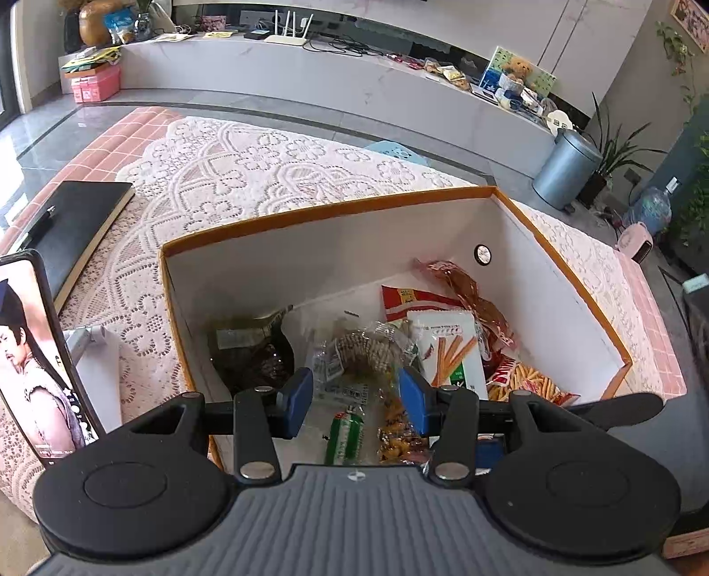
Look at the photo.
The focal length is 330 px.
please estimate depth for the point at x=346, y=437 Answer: 0.202m.
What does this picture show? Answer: A black gripper with blue tips is held over an open white box with snack packets inside, on a table with a lace cloth, with a phone and a dark notebook to the left and a long white console in the background.
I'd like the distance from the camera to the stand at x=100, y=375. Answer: 0.195m.
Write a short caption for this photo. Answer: A gripper reaches over an open box of packaged snacks on a lace-covered table.
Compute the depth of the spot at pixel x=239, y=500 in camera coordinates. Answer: 0.051m.
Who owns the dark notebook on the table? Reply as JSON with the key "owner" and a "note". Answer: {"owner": null, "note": "The photo does not show who owns the notebook."}
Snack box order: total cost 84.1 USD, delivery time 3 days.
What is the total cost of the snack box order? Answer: The total cost is 84.1 USD.
